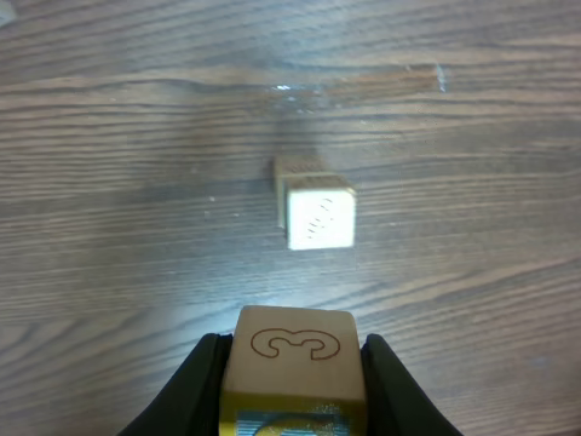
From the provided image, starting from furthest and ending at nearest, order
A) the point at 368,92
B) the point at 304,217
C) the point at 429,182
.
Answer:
the point at 429,182 > the point at 368,92 > the point at 304,217

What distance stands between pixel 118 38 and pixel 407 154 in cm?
19.7

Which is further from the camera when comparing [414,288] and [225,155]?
[414,288]

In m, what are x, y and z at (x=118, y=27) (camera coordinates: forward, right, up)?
(0.228, -0.101, 0.112)

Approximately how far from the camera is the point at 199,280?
0.934 ft

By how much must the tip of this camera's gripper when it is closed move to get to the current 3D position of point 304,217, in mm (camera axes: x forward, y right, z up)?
(85, 9, 34)

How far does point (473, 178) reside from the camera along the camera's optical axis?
28.3 cm

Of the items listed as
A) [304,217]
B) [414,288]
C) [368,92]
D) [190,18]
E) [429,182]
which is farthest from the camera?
[414,288]

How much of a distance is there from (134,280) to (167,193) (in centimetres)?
7.0

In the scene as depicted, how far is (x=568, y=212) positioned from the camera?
0.30m

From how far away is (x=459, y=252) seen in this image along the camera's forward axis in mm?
301

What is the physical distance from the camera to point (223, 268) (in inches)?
11.17

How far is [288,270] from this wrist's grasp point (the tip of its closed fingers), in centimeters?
19.5

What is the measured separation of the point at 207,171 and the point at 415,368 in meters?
0.24

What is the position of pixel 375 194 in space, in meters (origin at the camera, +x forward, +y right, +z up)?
(0.279, 0.060, 0.017)

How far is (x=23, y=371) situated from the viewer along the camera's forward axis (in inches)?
11.51

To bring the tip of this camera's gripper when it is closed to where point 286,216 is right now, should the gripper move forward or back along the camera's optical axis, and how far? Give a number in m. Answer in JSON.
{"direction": "forward", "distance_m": 0.088}

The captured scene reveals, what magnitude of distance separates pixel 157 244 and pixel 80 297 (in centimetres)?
7.1

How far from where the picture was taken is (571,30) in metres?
0.26

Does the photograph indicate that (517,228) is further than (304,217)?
Yes

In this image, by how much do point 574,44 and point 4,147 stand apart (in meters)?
0.37

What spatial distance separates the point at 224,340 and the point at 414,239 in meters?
0.23

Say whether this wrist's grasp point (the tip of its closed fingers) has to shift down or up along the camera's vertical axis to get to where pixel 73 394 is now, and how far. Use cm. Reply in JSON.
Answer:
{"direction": "down", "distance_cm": 10.5}

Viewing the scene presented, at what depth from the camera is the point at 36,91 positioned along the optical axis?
0.765 feet

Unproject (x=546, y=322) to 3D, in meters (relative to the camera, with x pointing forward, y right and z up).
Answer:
(0.331, 0.215, -0.088)

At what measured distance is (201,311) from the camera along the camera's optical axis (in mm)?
293

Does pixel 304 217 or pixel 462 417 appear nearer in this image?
pixel 304 217
